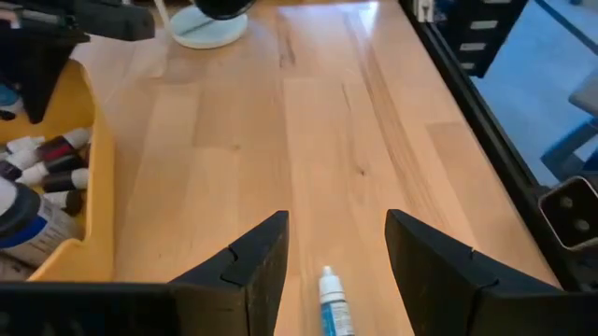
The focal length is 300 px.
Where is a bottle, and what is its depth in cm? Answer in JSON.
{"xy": [333, 303], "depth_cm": 20.2}
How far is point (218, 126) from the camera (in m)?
0.317
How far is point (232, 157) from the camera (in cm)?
29.4
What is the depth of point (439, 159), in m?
0.297
